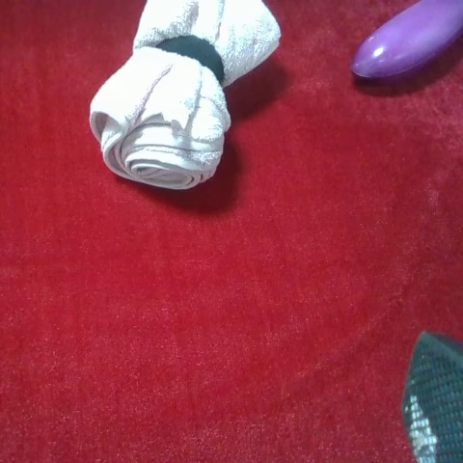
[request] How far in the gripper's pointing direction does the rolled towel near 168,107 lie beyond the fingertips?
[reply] ~0.258 m
